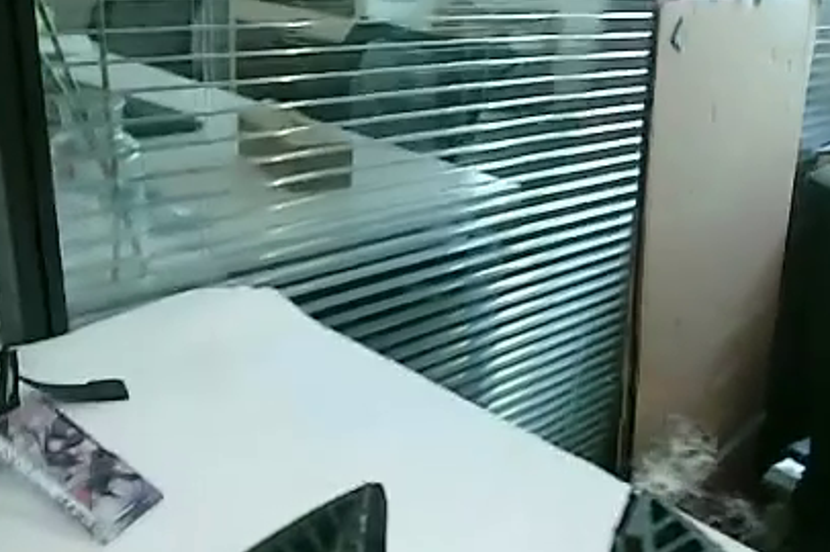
Would the small printed card @ <64, 458> appear on the right or left if this photo were shown unmirrored?
Answer: Left
Which way should I slide the picture under the crop box to centre the small printed card @ <64, 458>, left or right?
Answer: Right
